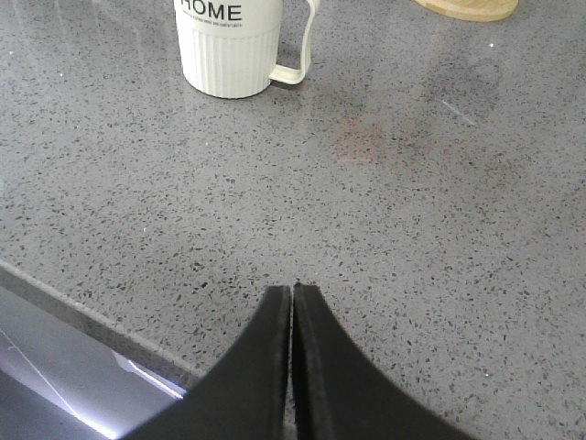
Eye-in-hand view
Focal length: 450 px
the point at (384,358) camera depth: 23.2 cm
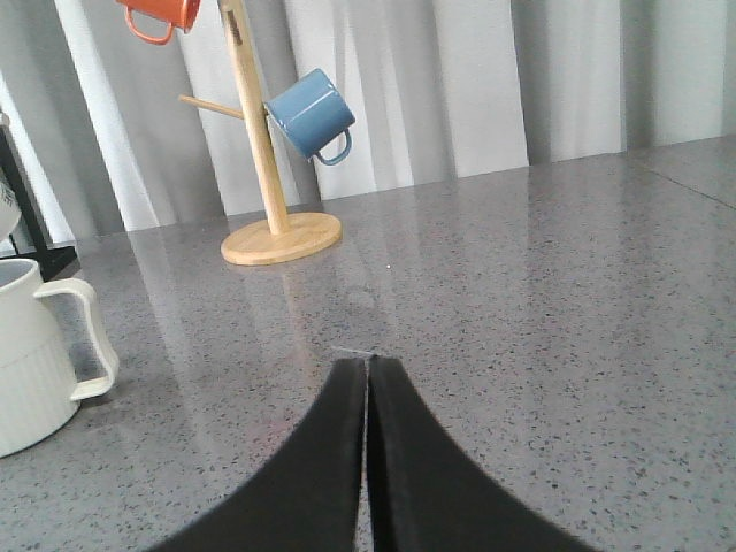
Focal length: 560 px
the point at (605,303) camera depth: 38.9 cm
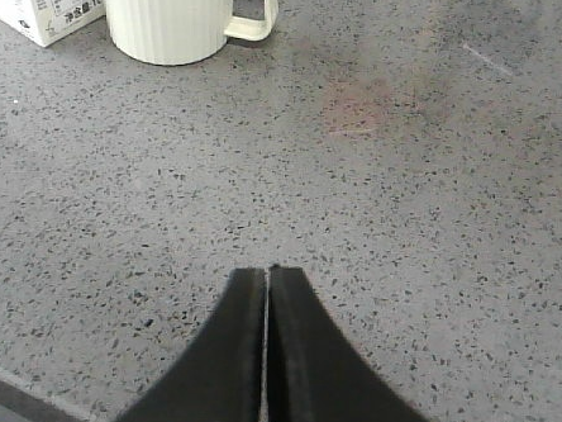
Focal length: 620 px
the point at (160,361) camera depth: 24.7 cm
